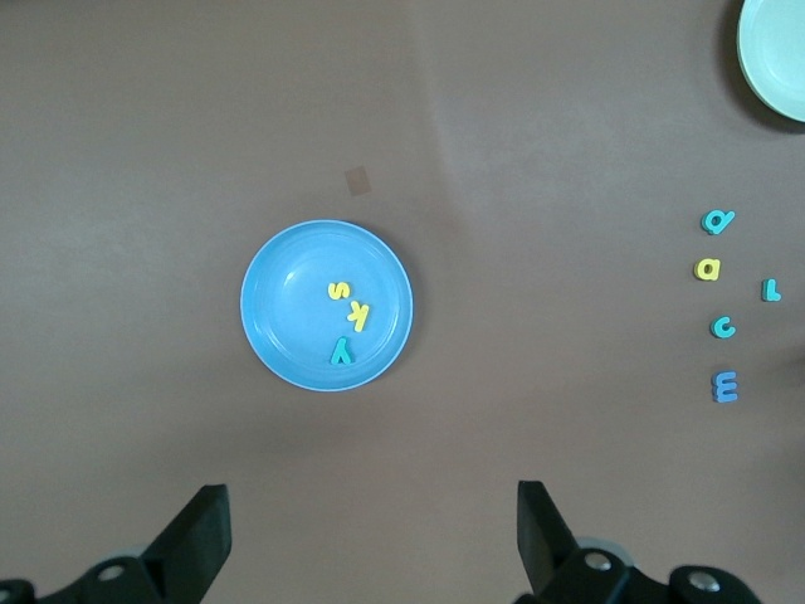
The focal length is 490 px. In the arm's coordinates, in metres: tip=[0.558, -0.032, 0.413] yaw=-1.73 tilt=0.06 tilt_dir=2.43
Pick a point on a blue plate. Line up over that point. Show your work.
Blue plate: pixel (294, 324)
Going straight down, the gripper lands at: (408, 313)
Error right in the picture: about -0.136 m
Error up in the picture: about -0.013 m
Picture right, in the arm's axes = (cos(yaw), sin(yaw)) = (cos(-1.73), sin(-1.73)) = (-0.159, -0.987)
Picture up, in the arm's axes = (-sin(yaw), cos(yaw)) = (0.987, -0.159)
Move = error right * picture right + error up * picture up = -0.136 * (-0.159, -0.987) + (-0.013) * (0.987, -0.159) = (0.009, 0.136) m
Target = tip + move = (0.558, -0.032) + (0.009, 0.136) = (0.567, 0.104) m
Distance to move = sqrt(0.009^2 + 0.136^2) = 0.136 m
Lined up before moving (within 0.02 m)? 0.136 >= 0.02, so no
